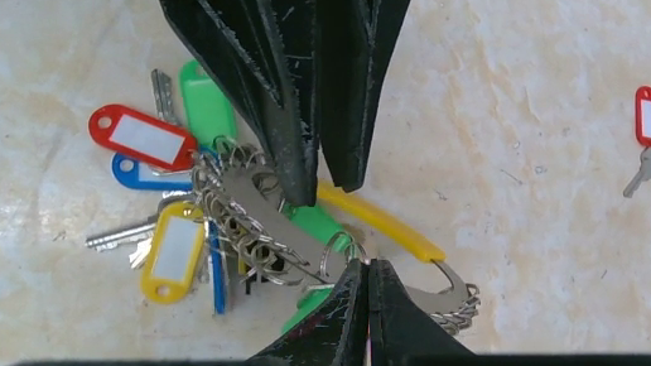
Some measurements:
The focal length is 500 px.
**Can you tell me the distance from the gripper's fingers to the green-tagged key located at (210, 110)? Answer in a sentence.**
Measured from the fingertips, the green-tagged key located at (210, 110) is 14.2 centimeters away.

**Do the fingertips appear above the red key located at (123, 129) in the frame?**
No.

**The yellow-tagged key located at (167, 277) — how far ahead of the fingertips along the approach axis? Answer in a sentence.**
The fingertips would come level with the yellow-tagged key located at (167, 277) after a forward move of 4.2 centimeters.

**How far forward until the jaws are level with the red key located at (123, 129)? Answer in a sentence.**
The remaining forward travel before the fingers are even with the red key located at (123, 129) is 9.4 centimeters.

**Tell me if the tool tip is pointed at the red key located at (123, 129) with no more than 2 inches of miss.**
No.

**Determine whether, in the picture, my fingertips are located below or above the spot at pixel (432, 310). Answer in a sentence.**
In the picture, the fingertips are above the spot at pixel (432, 310).

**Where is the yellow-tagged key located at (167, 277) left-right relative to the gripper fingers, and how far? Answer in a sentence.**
The lateral move that lines the hand up with the yellow-tagged key located at (167, 277) is 9.9 centimeters to the left.

